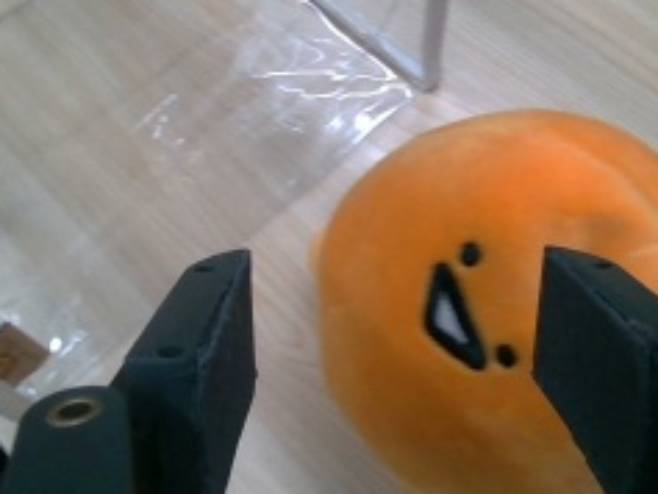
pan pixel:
Pan not found.
pixel of the round toy:
515,334
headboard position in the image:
Not in frame.
